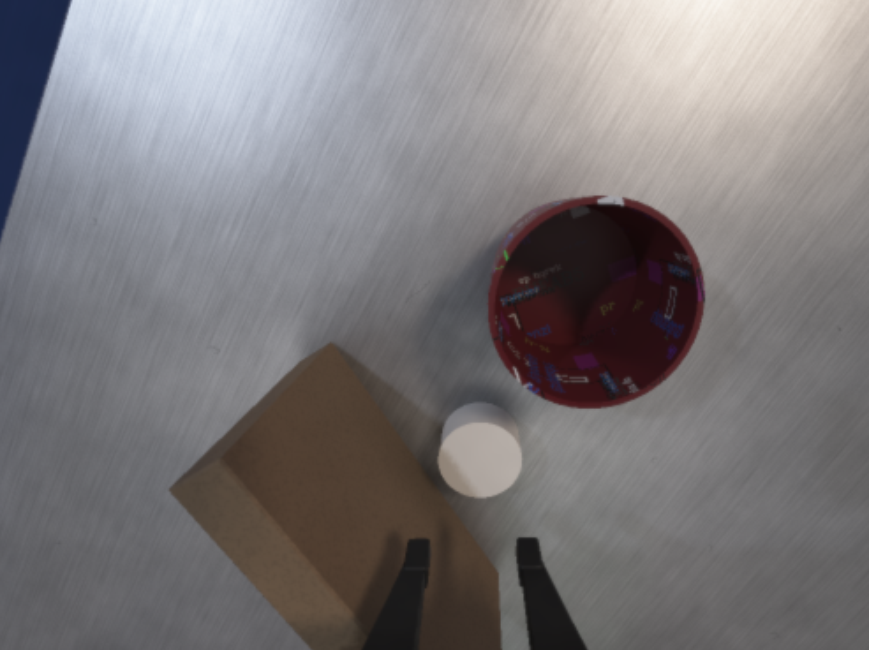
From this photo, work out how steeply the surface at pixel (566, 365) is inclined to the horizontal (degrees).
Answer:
87 deg
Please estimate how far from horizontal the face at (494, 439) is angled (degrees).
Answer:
0 deg
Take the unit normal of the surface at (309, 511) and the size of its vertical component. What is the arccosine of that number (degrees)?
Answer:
90 deg
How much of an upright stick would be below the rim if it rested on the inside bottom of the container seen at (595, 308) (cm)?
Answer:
6 centimetres
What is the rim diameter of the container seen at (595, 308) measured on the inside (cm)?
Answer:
6 centimetres
